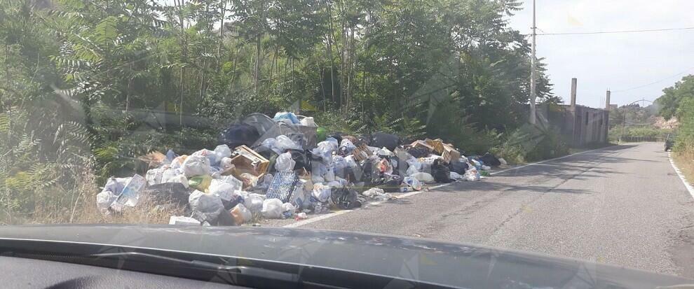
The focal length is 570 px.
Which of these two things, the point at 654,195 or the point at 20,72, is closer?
the point at 20,72

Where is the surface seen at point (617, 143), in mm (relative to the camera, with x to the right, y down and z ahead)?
(37371, -194, 78938)

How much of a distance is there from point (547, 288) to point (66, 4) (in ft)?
33.8

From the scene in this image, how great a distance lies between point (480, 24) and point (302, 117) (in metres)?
17.4

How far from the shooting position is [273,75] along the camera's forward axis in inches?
861

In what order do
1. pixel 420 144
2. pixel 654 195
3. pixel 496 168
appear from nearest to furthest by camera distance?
pixel 654 195 < pixel 420 144 < pixel 496 168

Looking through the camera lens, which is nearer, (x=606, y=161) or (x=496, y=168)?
(x=496, y=168)

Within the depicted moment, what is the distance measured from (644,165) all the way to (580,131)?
101 ft

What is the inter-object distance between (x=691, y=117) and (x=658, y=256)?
103 ft

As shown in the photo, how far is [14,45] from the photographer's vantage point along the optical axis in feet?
30.7

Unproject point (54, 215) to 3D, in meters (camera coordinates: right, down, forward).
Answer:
(-3.75, 0.91, 7.32)

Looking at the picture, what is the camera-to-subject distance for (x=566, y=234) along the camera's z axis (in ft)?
25.0

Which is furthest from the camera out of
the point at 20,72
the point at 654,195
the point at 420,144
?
the point at 420,144

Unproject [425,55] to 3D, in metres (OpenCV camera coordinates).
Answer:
(2.99, -3.38, 21.66)

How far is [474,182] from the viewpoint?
50.4 ft

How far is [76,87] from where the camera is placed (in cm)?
978

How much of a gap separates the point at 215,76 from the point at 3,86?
666 centimetres

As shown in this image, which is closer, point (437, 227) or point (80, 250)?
point (80, 250)

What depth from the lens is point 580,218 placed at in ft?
29.9

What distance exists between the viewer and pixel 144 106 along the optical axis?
12.0 m

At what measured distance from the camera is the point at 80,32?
984 centimetres

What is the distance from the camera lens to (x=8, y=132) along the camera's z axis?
8781 mm

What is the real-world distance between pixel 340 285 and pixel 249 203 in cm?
683
